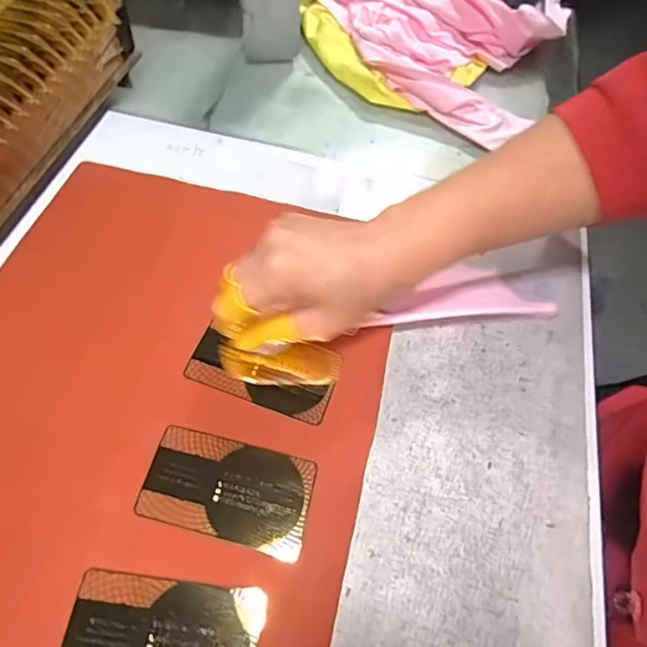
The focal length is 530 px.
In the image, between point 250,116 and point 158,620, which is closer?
point 158,620

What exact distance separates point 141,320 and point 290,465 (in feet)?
0.577

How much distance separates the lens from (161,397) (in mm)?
306

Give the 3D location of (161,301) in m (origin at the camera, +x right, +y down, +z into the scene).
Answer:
(-0.123, -0.017, 0.397)

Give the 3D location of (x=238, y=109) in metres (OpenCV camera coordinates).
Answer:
(-0.077, -0.197, 0.472)

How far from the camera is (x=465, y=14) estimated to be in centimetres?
50.7

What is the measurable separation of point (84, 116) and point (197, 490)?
12.52 inches

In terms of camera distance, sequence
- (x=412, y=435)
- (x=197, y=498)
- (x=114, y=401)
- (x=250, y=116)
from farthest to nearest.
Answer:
(x=250, y=116) > (x=114, y=401) > (x=412, y=435) > (x=197, y=498)

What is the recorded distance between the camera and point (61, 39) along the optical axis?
1.203 ft

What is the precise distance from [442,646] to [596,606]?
0.267ft

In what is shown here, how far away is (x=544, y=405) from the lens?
0.330m

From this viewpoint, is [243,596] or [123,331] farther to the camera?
[123,331]

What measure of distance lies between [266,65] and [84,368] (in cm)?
32.9

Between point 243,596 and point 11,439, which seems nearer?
point 243,596

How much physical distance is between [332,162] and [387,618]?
318 millimetres

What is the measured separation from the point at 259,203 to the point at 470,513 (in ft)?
0.817

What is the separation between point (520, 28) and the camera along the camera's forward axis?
0.504 metres

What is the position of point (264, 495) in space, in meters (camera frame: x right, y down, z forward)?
(-0.031, 0.089, 0.284)

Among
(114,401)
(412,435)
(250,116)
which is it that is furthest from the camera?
(250,116)

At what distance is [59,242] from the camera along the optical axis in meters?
0.382

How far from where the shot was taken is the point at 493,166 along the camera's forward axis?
317 millimetres

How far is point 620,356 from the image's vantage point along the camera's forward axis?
1.358 m

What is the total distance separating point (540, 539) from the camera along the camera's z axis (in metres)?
0.291
